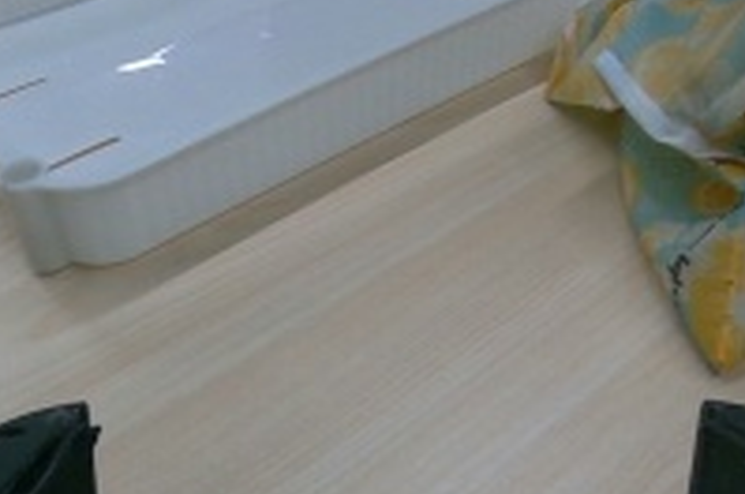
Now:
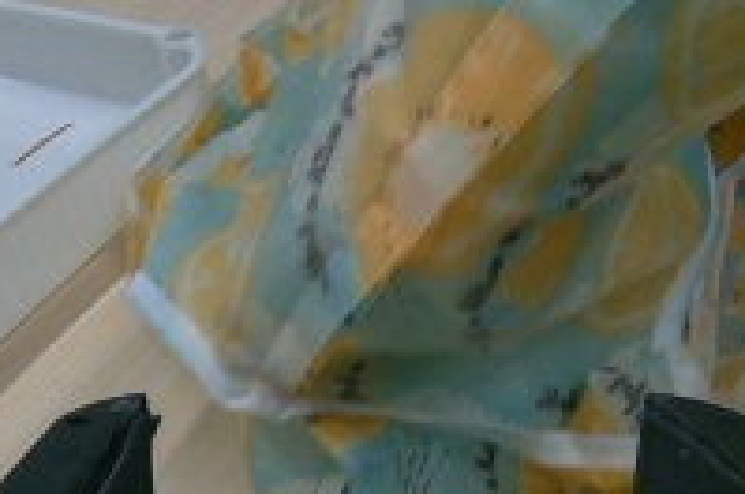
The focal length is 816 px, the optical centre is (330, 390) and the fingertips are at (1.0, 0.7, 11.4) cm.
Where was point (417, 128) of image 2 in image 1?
out of view
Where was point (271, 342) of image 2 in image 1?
[723, 91]
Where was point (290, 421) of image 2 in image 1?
[703, 159]
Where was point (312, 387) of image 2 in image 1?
[735, 134]
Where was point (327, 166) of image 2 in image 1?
out of view
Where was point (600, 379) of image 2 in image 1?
out of view
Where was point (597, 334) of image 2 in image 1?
out of view
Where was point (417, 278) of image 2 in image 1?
out of view
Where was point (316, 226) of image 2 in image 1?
out of view
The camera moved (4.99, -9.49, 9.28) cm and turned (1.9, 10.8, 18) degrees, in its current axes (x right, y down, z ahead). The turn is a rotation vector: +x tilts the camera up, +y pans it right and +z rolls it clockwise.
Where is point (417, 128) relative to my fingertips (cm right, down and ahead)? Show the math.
Match in image 1: out of view, so can't triangulate
Depth ≈ 12.4 cm
Right of the camera = (x − centre x) × depth ÷ focal length = (417 − 330) × 12.4 ÷ 816 = 1.3 cm
Down from the camera = (y − centre y) × depth ÷ focal length = (128 − 390) × 12.4 ÷ 816 = -4.0 cm
Offset = (right, down, depth) − fingertips = (1.3, -4.0, 12.4) − (1.0, 0.7, 11.4) = (0.3, -4.7, 1.0) cm
Between the fingers? no
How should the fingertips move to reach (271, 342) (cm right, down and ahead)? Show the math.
Match in image 1: (723, 91)
Lens distortion: small
Without the rotation = (723, 91) rotated by (-1.9, -10.8, -18) degrees = (449, 61)
Shift in y = 61 − 342 = -281 px
Pixels from centre = 61 − 390 = -329 px
Depth = (focal length × move down − pixels from centre × move ahead) ÷ shift = (816 × (-9.49) − (-329) × 9.28) ÷ (-281) = (-7743.84 − (-3053.12)) ÷ (-281) = -4690.72 ÷ (-281) = 16.7 cm
Right of the camera = (x − centre x) × depth ÷ focal length = (271 − 330) × 16.7 ÷ 816 = -1.2 cm
Down from the camera = (y − centre y) × depth ÷ focal length = (342 − 390) × 16.7 ÷ 816 = -1.0 cm
Offset = (right, down, depth) − fingertips = (-1.2, -1.0, 16.7) − (1.0, 0.7, 11.4) = (-2.2, -1.7, 5.3) cm
Between the fingers? no
